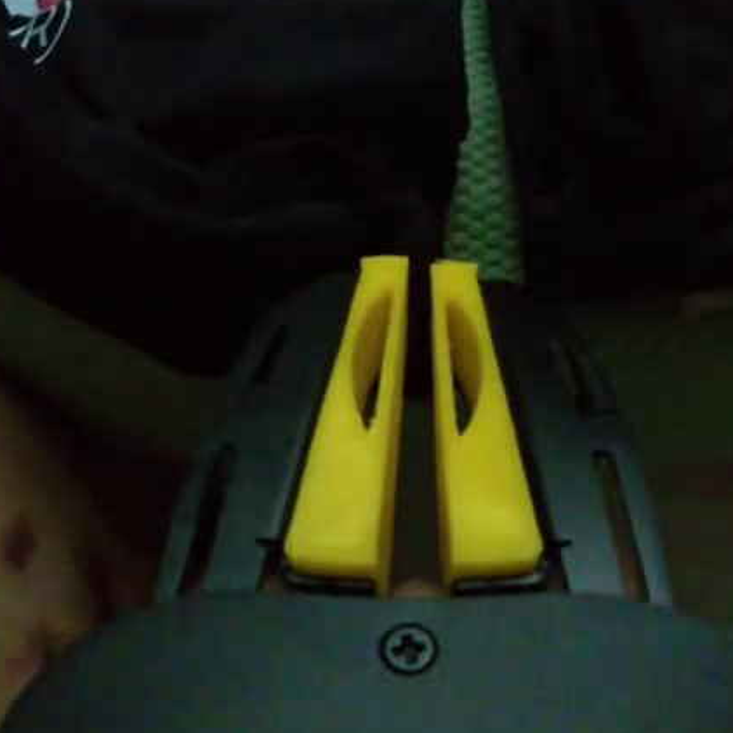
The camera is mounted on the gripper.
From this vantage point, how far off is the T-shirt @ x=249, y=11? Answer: 16.4 cm
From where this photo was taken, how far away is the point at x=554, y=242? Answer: 14.5 cm
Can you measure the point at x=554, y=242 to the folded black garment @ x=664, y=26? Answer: 8.2 cm
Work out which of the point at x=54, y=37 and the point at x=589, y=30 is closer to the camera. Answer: the point at x=589, y=30
